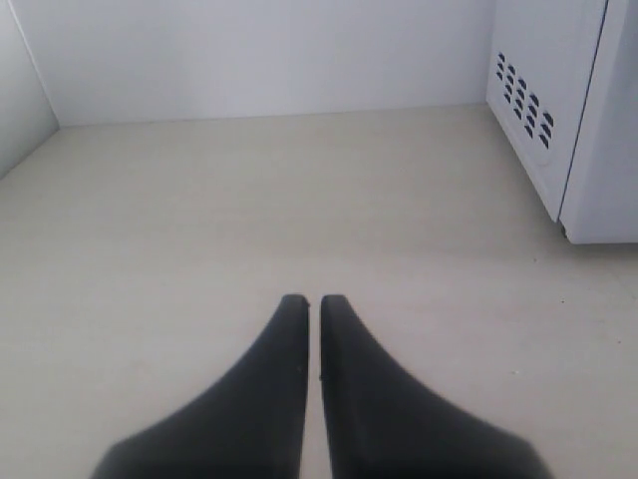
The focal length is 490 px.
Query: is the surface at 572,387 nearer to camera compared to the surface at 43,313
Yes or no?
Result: yes
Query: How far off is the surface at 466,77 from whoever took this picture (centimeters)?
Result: 63.2 cm or so.
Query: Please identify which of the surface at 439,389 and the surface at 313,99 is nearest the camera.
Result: Looks like the surface at 439,389.
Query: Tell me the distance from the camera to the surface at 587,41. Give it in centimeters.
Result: The camera is 33.8 cm from the surface at 587,41.
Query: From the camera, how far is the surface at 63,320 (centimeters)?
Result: 38.6 cm or so.
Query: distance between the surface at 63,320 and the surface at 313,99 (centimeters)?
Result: It's about 41.2 cm.
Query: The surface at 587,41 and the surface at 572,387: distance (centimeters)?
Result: They're about 22.8 cm apart.
